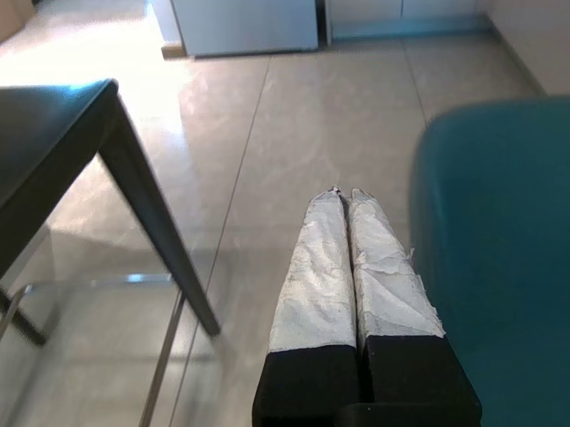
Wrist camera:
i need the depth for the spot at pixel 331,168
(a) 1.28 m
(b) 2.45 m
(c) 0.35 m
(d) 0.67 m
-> a
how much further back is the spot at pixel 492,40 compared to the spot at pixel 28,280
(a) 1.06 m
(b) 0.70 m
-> b
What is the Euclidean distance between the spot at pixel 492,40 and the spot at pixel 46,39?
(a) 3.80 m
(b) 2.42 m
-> b
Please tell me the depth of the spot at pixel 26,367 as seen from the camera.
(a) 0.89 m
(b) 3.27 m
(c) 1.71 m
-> a
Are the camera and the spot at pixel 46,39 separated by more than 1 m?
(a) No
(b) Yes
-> b
